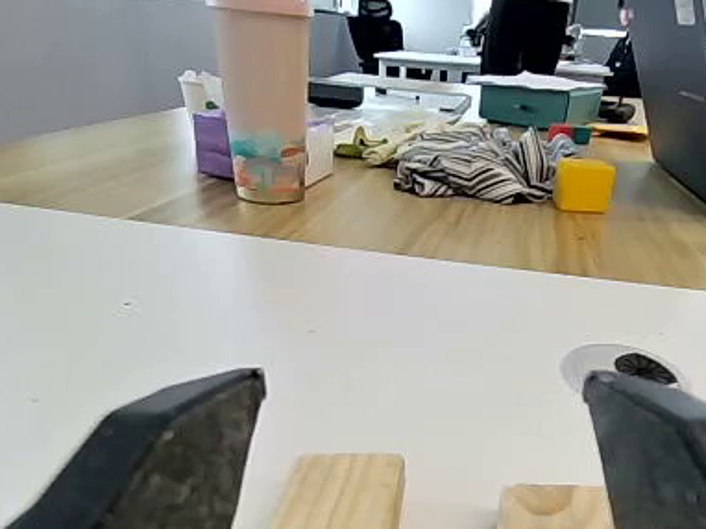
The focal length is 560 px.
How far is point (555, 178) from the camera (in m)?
0.607
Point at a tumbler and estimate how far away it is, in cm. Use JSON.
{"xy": [261, 84], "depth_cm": 49.3}
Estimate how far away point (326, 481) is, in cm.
17.9
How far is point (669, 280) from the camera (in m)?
0.430
